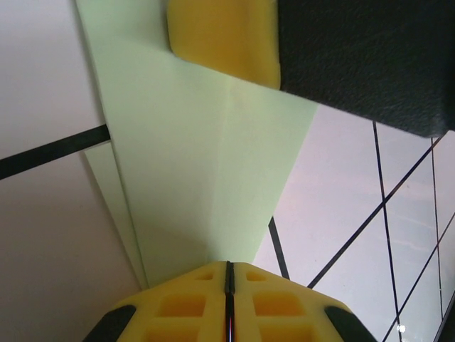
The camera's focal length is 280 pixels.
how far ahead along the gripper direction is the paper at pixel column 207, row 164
approximately 1.6 cm
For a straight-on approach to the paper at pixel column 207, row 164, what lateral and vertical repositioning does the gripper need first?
left 0.8 cm, up 3.3 cm
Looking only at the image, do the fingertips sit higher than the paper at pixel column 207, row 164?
no
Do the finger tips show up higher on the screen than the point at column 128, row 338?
yes
